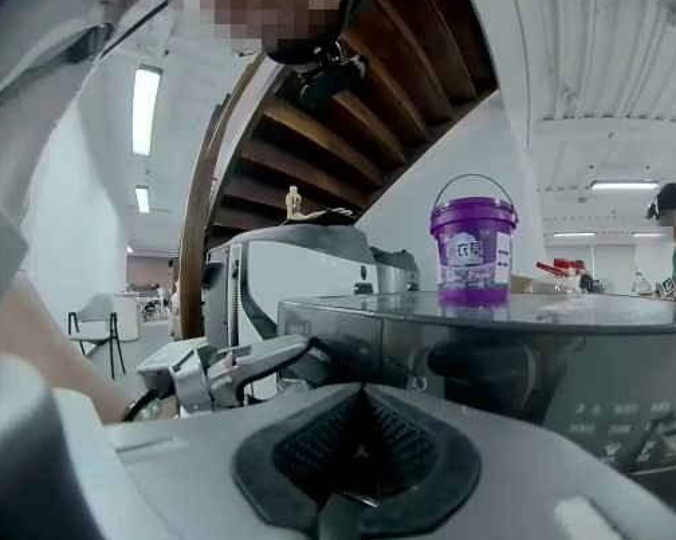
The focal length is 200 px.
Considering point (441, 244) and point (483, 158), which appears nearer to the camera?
point (441, 244)

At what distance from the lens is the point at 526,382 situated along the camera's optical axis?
2.85 inches

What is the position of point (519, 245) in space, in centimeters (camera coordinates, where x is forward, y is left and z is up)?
(109.1, -126.3, 19.5)

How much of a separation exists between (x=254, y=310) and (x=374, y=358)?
0.514 meters

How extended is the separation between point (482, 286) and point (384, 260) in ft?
3.011

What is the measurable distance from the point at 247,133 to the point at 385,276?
111.4 cm

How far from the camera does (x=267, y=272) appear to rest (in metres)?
0.579

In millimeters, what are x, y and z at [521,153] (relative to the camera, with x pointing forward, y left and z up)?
(1054, -1337, 924)

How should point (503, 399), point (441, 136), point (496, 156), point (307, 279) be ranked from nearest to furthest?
point (503, 399), point (307, 279), point (496, 156), point (441, 136)

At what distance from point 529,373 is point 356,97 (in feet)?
5.126

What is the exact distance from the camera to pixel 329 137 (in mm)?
1245

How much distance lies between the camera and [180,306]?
1215 millimetres

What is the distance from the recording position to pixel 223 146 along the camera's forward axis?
1413 millimetres

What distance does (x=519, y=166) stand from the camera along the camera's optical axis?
1078 mm

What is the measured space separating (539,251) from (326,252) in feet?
4.887

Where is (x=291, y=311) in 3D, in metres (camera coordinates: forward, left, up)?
(0.261, 0.061, -0.054)

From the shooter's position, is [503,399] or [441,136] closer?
[503,399]

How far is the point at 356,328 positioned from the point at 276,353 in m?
0.091

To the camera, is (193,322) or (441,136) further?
(441,136)

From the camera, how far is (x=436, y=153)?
1.465 meters

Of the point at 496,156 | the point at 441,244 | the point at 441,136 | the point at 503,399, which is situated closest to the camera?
the point at 503,399

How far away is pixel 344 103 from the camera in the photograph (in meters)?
1.028

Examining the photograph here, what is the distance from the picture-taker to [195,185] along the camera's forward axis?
4.252ft
